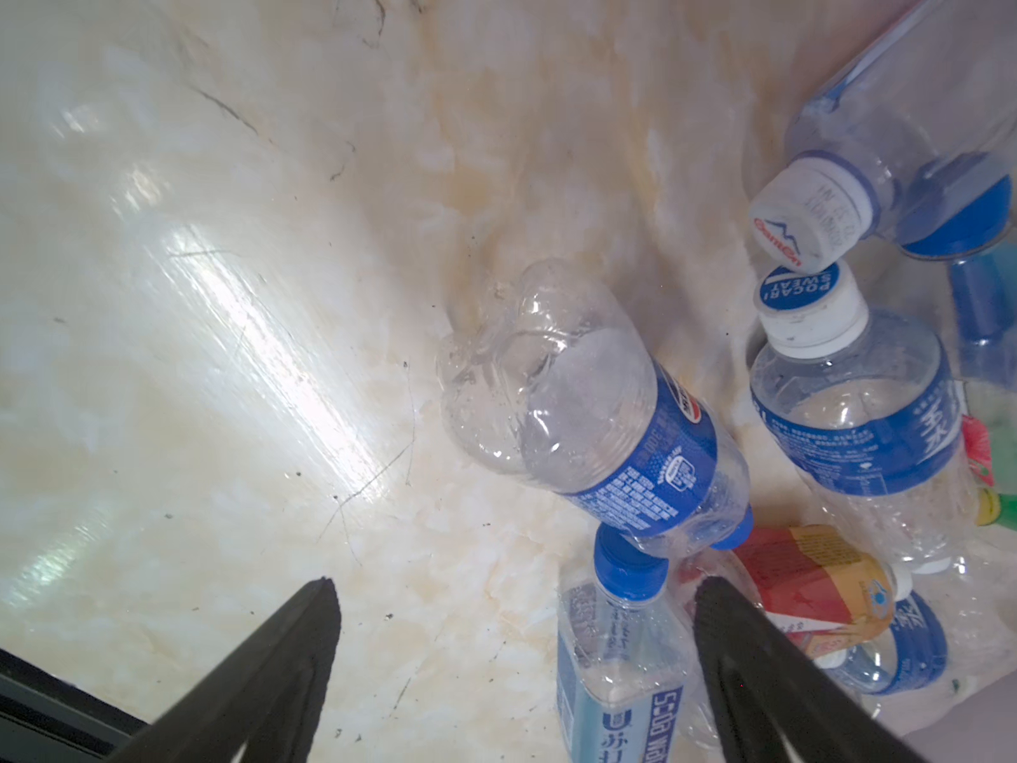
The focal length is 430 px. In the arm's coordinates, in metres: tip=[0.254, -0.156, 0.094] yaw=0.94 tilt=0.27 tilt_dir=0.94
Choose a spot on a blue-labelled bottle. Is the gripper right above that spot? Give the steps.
Blue-labelled bottle: pixel (850, 372)
Going straight down, the gripper lands at: (449, 399)
Error right in the image ≈ 0.134 m
Error up in the image ≈ 0.018 m
Image right, in the arm's axes = (cos(yaw), sin(yaw)) = (cos(0.94), sin(0.94)) = (0.590, 0.808)
Image up, in the arm's axes = (-sin(yaw), cos(yaw)) = (-0.808, 0.590)
Move = error right × image right + error up × image up = 0.134 × (0.590, 0.808) + 0.018 × (-0.808, 0.590) = (0.065, 0.119) m
Goal = tip + move = (0.254, -0.156) + (0.065, 0.119) = (0.319, -0.037) m
Distance to move = √(0.065² + 0.119²) = 0.136 m
Lined up (within 0.02 m)? 0.136 ≥ 0.02, so no
